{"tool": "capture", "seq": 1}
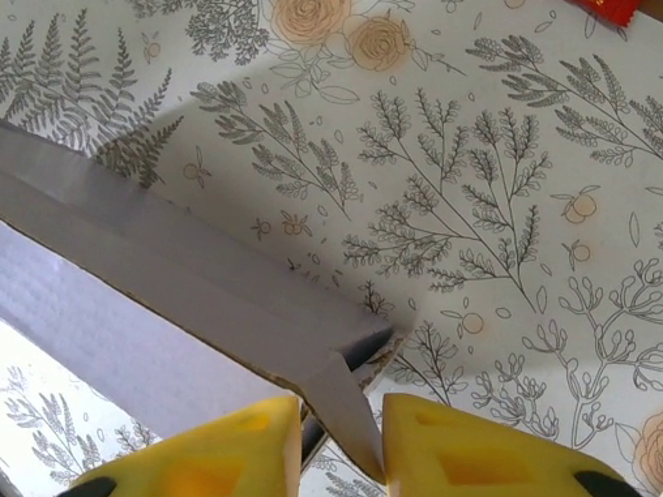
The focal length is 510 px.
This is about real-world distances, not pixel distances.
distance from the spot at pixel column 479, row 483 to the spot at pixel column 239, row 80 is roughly 23 cm
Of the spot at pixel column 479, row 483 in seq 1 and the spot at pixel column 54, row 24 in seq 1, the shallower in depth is the spot at pixel column 479, row 483 in seq 1.
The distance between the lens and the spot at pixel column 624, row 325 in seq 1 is 21 cm.
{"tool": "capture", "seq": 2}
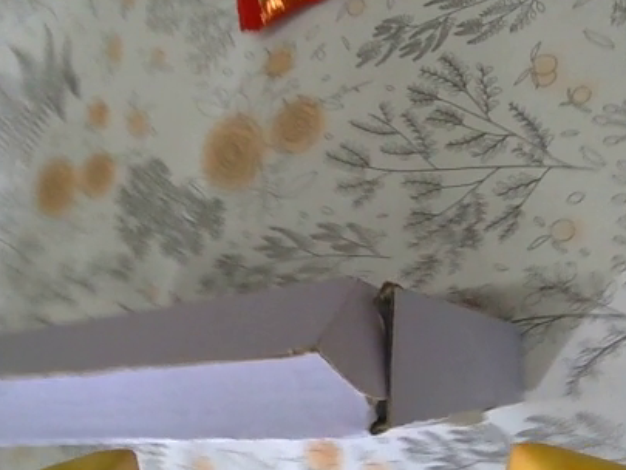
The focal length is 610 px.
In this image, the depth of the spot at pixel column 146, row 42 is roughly 37 cm.
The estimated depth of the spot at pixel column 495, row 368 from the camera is 20 cm.
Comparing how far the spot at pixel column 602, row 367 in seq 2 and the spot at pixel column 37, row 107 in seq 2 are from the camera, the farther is the spot at pixel column 37, row 107 in seq 2.
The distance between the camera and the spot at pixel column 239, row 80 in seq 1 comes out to 26 cm.
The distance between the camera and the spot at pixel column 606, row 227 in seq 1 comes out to 21 cm.
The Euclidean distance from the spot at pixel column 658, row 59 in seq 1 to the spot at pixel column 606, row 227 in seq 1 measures 7 cm.
